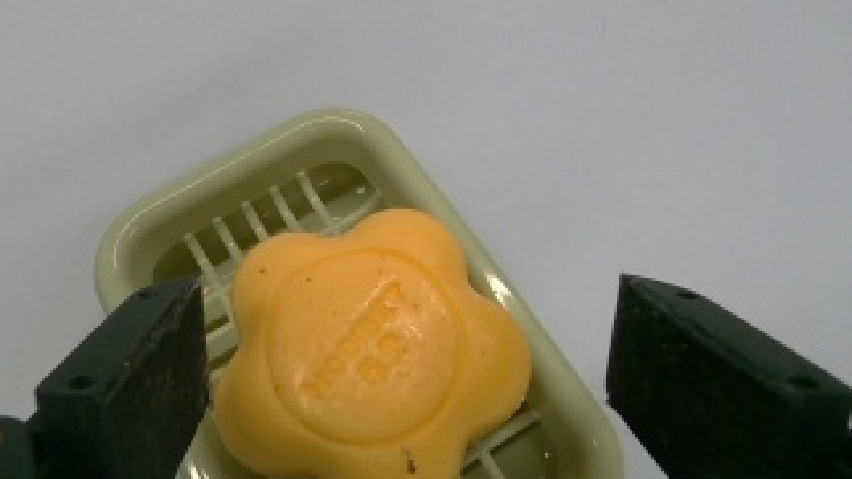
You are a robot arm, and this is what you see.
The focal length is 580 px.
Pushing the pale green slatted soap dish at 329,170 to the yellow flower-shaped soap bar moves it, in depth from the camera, closer
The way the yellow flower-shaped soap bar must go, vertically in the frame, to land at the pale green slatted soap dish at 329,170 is up.
